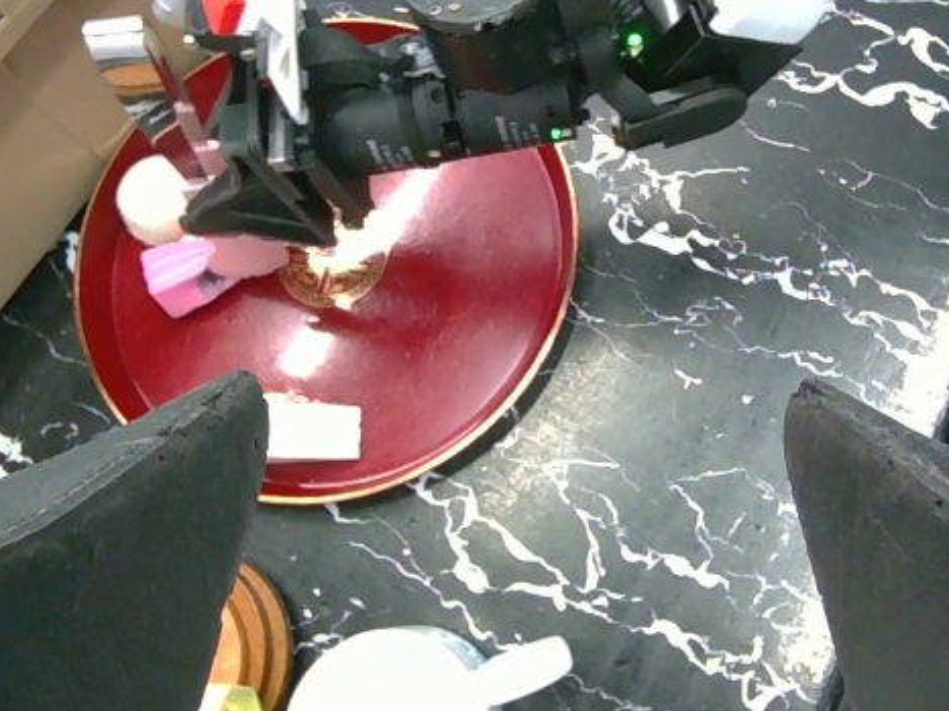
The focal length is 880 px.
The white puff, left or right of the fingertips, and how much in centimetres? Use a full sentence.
I need to move sideways to line up with the white puff, and the move is 23.2 cm left.
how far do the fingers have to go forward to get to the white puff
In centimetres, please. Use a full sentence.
The forward offset of the white puff from the gripper's fingertips along the gripper's axis is 29.7 cm.
